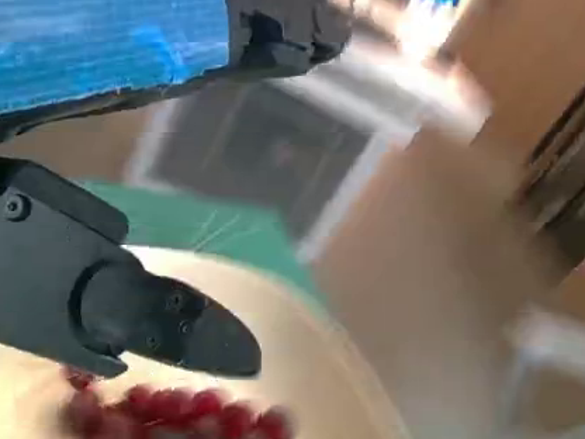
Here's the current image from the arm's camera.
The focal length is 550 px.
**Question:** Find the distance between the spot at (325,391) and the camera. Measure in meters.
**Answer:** 0.324

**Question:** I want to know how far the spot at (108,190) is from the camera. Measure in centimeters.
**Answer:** 44.8

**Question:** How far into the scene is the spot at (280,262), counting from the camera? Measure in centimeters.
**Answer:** 47.5

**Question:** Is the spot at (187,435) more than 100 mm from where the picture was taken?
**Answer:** Yes.

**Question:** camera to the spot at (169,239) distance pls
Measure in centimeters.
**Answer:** 43.3

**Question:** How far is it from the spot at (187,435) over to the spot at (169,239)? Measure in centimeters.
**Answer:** 20.9

